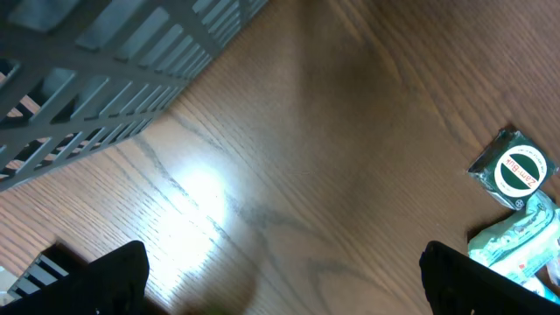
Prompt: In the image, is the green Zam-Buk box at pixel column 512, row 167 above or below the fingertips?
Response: In the image, the green Zam-Buk box at pixel column 512, row 167 is above the fingertips.

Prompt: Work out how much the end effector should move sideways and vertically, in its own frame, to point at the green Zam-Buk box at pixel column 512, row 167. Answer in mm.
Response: Move 243 mm right and 68 mm down.

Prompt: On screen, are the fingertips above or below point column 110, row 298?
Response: In the picture, the fingertips are above point column 110, row 298.

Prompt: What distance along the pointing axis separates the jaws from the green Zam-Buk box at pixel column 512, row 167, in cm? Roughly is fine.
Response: Looks like 19 cm.

